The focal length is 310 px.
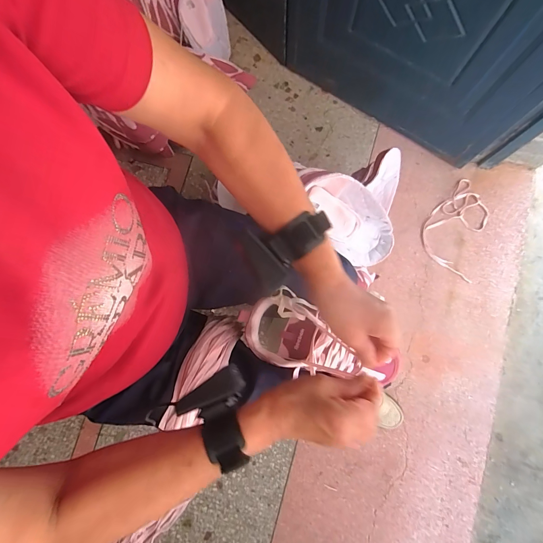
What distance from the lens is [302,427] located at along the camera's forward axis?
293 millimetres

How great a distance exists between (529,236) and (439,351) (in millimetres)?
494

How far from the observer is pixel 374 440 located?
892mm

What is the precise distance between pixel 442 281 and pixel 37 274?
1002mm

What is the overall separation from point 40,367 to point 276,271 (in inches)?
7.91

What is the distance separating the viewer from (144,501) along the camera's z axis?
10.48 inches

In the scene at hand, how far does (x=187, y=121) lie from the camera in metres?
0.262

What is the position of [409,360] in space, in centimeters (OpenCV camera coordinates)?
(39.7, 25.7, 90.1)

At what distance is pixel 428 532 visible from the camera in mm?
882

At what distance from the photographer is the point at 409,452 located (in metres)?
0.885

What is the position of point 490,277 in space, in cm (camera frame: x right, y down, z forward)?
(66.9, 1.8, 95.8)

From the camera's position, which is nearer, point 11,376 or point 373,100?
point 11,376

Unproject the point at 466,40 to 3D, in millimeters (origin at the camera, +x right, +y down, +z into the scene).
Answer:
(411, -487, 660)

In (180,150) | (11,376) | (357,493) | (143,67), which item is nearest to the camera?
(11,376)

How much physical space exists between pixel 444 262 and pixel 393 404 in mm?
443

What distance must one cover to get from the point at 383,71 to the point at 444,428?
3.283 ft

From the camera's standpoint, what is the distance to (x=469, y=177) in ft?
3.214

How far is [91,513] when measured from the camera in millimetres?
251

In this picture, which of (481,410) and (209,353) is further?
(481,410)

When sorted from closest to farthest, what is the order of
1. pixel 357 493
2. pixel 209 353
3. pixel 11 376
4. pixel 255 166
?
pixel 11 376 → pixel 255 166 → pixel 209 353 → pixel 357 493

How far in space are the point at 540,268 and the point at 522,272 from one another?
0.216 feet

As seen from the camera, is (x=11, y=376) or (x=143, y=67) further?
(x=143, y=67)

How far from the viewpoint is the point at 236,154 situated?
0.281 meters
